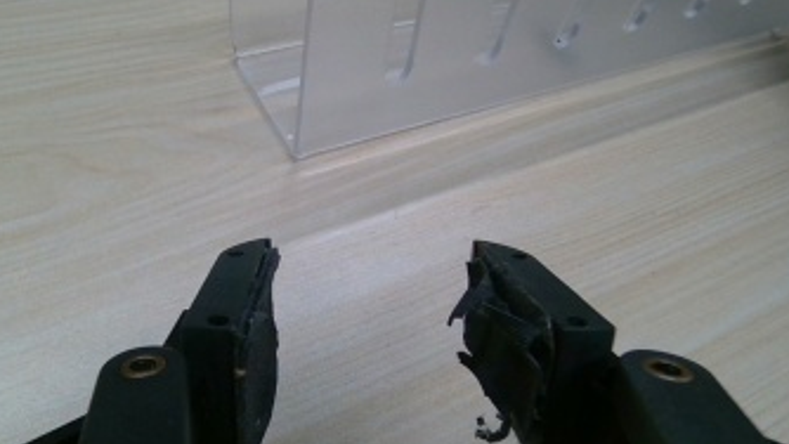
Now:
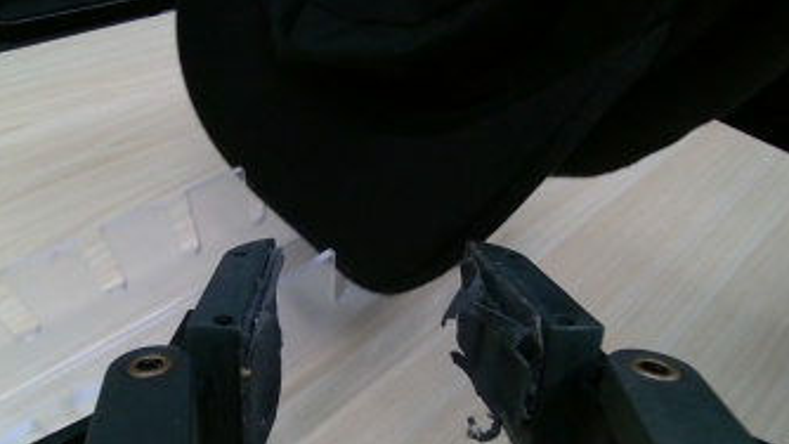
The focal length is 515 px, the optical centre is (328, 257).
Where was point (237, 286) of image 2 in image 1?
on the gripper
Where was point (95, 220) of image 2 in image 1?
out of view
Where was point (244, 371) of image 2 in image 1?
on the gripper
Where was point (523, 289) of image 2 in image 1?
on the gripper
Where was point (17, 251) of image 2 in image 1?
out of view
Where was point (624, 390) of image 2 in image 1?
on the gripper
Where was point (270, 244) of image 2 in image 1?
on the gripper
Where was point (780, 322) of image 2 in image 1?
out of view
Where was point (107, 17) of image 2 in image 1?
out of view
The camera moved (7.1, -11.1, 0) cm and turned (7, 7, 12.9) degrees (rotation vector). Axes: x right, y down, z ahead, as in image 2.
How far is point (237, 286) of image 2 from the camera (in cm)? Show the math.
In image 1: it moves with the camera, so can't triangulate
Depth by eye ≈ 8.8 cm
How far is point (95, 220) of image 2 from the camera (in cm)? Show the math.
In image 1: out of view, so can't triangulate
Depth by eye ≈ 30.3 cm
